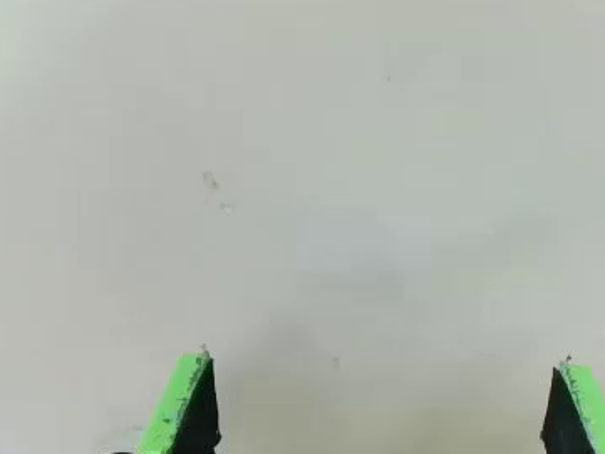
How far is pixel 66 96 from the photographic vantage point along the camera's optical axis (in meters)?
0.26

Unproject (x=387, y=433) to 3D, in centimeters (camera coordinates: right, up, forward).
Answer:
(3.3, -8.2, 23.1)

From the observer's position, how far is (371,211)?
0.774ft

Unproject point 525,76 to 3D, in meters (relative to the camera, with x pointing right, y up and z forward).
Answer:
(0.088, 0.060, 0.225)

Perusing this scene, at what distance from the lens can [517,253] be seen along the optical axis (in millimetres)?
225

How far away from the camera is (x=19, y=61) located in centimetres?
26.1

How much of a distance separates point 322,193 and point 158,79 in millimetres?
87

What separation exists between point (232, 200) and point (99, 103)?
76mm

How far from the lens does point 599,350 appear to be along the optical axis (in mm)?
211

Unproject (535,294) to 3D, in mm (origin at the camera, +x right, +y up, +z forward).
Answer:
(90, -26, 223)

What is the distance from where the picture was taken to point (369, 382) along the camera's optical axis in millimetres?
233

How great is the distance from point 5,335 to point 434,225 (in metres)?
0.20

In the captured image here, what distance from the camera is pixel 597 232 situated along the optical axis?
22.0cm

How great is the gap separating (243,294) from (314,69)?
0.313 feet

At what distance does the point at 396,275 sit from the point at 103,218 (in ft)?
0.41

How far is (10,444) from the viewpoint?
249 millimetres

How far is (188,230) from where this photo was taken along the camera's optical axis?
0.25m

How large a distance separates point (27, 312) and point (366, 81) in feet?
0.59
